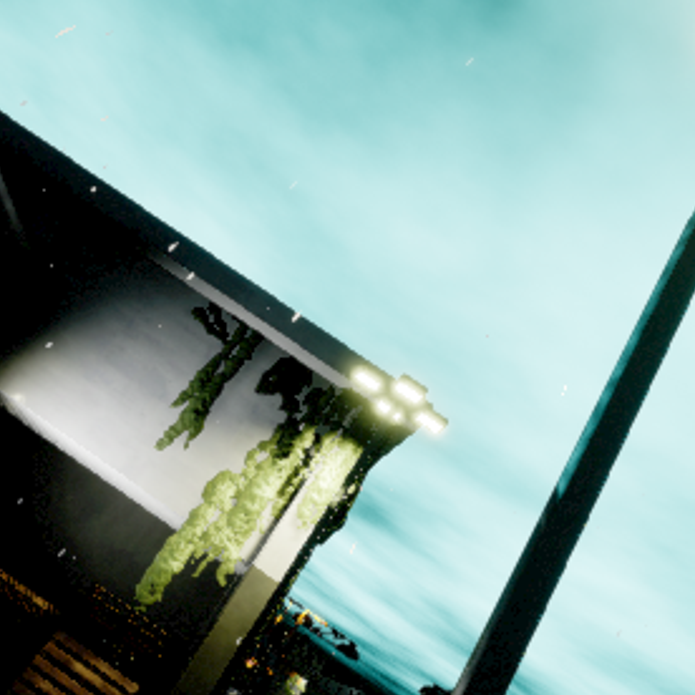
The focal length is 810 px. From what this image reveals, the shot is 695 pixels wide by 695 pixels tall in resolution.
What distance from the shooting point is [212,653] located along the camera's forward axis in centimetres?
1869

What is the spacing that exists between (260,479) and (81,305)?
6.51m

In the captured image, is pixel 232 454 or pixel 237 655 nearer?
pixel 237 655

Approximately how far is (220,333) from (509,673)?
59.3 ft

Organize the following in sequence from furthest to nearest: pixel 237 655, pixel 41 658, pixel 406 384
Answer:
pixel 406 384
pixel 237 655
pixel 41 658

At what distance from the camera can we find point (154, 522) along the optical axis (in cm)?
2361

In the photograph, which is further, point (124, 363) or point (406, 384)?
point (124, 363)

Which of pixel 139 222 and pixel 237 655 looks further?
pixel 139 222

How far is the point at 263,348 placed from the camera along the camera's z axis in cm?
2163

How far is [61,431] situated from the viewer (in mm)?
19983

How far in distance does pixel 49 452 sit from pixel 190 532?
20.9ft

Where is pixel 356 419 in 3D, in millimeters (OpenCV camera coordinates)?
(198, 1765, 20917)

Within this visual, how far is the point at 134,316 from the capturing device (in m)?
21.2

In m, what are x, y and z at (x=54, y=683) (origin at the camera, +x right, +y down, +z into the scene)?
(-5.56, 6.28, 15.71)

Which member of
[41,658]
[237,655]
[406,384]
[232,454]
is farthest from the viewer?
[232,454]

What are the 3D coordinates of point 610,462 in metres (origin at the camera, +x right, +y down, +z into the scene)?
(1.44, 0.61, 4.47)

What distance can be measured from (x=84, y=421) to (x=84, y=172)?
6566 millimetres

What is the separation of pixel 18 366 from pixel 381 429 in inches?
363

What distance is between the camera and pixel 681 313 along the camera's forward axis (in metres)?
4.86

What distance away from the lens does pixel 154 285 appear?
21.6 metres

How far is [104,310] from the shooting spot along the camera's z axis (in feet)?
69.3

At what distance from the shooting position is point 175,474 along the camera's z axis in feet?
66.2

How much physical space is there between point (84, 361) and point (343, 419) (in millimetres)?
6782
